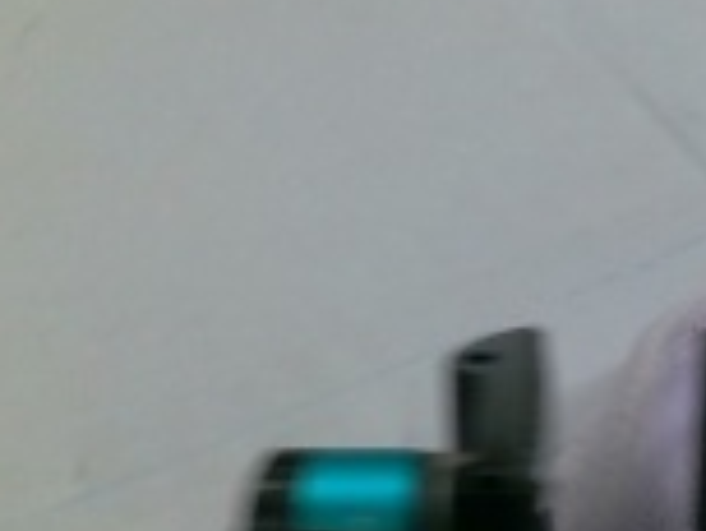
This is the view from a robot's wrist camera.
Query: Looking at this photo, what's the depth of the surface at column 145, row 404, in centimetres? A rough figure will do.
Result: Around 16 centimetres
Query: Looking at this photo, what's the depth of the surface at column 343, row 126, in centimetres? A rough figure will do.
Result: Around 20 centimetres
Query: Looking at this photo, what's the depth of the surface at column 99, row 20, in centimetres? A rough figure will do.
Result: Around 23 centimetres
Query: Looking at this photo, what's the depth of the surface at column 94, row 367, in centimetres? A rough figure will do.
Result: Around 17 centimetres
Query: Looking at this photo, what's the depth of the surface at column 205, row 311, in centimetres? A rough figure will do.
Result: Around 17 centimetres
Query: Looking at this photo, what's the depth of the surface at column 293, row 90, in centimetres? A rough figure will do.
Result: Around 21 centimetres
